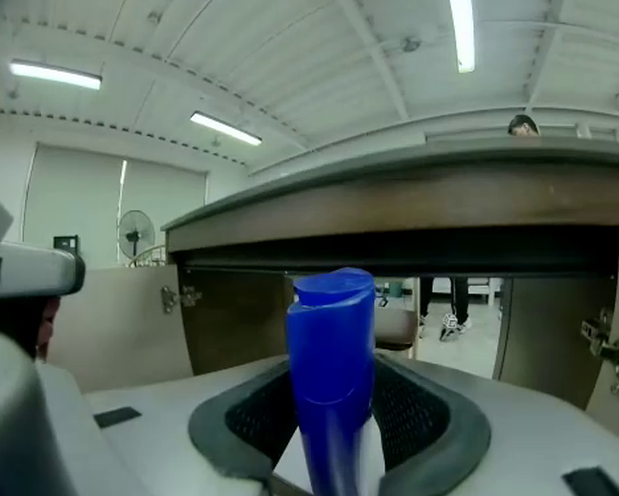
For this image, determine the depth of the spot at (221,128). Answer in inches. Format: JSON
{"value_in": 104.6}
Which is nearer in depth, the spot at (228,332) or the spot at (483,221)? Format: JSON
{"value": "spot at (483,221)"}
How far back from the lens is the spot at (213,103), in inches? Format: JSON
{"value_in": 91.0}
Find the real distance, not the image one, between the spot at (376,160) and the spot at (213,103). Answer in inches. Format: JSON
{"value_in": 124.5}
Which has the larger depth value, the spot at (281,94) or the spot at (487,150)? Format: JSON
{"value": "spot at (281,94)"}
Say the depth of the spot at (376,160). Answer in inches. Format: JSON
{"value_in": 5.8}
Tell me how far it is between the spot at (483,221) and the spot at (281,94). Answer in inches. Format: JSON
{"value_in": 125.6}
